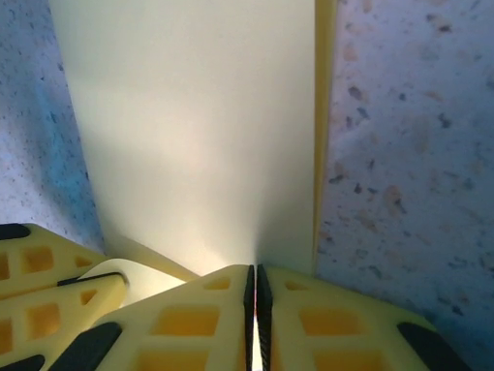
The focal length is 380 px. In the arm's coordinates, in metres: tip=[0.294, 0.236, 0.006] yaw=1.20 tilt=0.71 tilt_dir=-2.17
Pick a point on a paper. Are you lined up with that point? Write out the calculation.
Paper: pixel (183, 5)
Going straight down, the gripper lands at: (261, 280)
Offset right in the image ≈ -0.019 m
Offset up in the image ≈ 0.065 m
Image right, in the arm's axes = (cos(yaw), sin(yaw)) = (cos(1.20), sin(1.20)) = (0.362, 0.932)
Image up, in the arm's axes = (-sin(yaw), cos(yaw)) = (-0.932, 0.362)
Move = offset right × image right + offset up × image up = -0.019 × (0.362, 0.932) + 0.065 × (-0.932, 0.362) = (-0.067, 0.006) m
Target = tip + move = (0.294, 0.236) + (-0.067, 0.006) = (0.227, 0.242) m
Length of the move = √((-0.067)² + 0.006²) = 0.067 m
Lined up (within 0.02 m)? 0.067 ≥ 0.02, so no
